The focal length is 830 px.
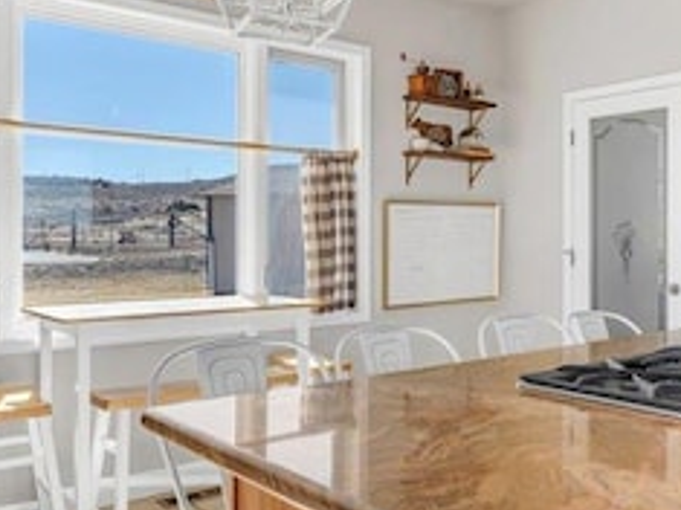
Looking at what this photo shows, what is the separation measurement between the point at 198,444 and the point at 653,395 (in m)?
0.82

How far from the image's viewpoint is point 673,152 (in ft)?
13.4

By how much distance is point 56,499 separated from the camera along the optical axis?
319 cm

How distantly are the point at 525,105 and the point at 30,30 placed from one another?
2.79 metres

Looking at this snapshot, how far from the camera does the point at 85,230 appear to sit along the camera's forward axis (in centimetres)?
385

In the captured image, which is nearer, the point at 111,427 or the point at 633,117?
the point at 111,427

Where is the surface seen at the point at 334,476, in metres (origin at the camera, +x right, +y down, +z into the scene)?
(0.00, 0.29, 1.12)

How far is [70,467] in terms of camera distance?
12.1 ft

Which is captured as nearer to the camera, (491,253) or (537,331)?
(537,331)

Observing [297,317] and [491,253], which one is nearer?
[297,317]

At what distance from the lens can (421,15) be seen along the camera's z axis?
15.7ft

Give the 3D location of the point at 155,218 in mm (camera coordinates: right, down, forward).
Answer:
(-836, -176, 4046)

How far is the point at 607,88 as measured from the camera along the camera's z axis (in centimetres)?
444

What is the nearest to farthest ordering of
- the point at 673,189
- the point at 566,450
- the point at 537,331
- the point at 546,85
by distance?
the point at 566,450 < the point at 537,331 < the point at 673,189 < the point at 546,85

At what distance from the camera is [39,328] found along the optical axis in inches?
142

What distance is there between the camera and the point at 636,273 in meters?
4.37

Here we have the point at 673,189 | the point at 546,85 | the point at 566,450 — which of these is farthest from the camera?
the point at 546,85

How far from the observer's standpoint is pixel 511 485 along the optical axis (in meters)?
1.08

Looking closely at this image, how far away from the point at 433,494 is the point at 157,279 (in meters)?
3.17

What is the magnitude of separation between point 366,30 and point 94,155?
1613 millimetres

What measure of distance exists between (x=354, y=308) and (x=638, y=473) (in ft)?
11.2

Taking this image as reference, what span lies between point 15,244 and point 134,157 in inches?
25.5

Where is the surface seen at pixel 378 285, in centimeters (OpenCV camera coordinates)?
(23, 16, 460)
